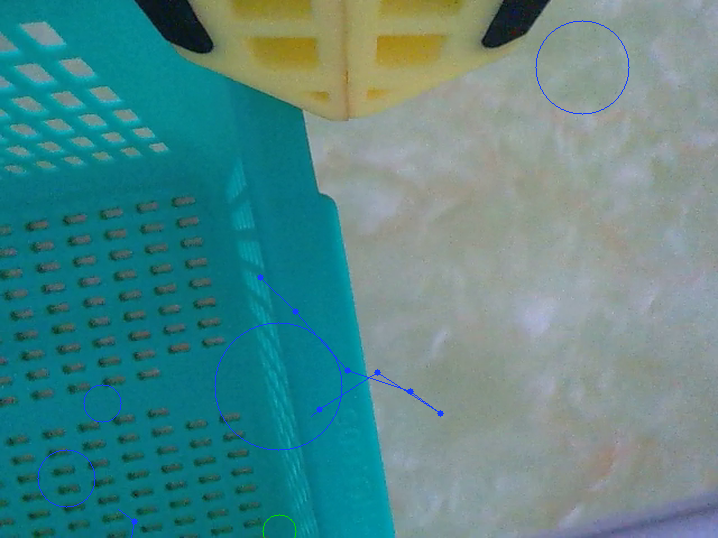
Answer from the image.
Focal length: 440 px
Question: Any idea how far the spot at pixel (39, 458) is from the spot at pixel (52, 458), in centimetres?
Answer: 0.5cm

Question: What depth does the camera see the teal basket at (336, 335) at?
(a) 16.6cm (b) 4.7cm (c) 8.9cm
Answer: (c)

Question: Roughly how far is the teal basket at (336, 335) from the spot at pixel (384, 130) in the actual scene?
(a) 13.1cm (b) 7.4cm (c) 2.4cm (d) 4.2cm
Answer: (a)

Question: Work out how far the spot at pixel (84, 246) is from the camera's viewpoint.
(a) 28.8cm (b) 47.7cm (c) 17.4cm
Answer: (c)

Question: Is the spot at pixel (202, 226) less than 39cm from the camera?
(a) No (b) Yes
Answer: (b)

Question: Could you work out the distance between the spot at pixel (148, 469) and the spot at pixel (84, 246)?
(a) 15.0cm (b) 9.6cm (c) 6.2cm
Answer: (b)

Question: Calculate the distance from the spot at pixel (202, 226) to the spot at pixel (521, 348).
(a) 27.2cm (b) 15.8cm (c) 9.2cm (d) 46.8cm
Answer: (b)

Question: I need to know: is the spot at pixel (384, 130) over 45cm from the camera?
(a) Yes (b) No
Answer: (b)

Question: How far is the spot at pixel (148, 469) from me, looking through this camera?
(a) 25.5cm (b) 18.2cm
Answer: (b)

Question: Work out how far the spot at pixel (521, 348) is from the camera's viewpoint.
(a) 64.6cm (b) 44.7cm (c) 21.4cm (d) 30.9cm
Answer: (c)

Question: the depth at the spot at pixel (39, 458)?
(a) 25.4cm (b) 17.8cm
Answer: (b)

